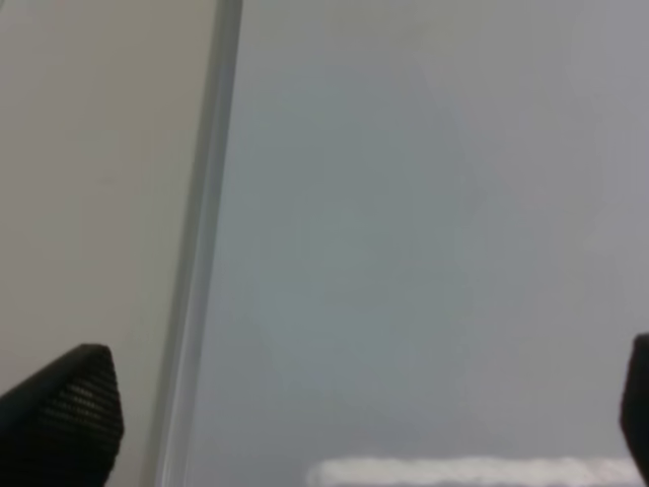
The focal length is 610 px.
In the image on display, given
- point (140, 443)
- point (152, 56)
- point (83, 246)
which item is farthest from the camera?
point (152, 56)

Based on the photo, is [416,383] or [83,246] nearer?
[416,383]

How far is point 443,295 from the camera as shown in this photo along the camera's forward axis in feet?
1.337

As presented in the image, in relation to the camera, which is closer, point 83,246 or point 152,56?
point 83,246

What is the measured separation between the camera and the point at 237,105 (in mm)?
482

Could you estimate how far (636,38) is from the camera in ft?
1.590

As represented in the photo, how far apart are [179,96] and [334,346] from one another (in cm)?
23.9

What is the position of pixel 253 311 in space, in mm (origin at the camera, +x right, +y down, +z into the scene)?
(-47, 48, 410)

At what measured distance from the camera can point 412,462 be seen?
14.40 inches

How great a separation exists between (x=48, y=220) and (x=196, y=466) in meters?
0.211

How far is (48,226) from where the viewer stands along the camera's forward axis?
45.1 centimetres

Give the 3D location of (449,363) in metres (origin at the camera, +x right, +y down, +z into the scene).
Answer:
(0.079, 0.078, 0.389)

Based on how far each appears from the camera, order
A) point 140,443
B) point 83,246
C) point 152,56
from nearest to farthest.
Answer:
point 140,443 → point 83,246 → point 152,56

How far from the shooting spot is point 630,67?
47.3 cm

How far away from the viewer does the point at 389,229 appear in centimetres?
42.9

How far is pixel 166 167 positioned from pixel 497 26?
0.284m

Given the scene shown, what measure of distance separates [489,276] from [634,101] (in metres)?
0.180

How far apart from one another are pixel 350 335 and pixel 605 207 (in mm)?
197

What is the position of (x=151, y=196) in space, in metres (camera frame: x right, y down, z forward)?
(-0.127, -0.032, 0.456)

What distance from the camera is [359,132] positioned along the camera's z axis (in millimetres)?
463

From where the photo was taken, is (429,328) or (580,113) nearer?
(429,328)

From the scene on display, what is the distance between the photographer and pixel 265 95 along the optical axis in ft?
1.584

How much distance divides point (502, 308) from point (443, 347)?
0.154ft
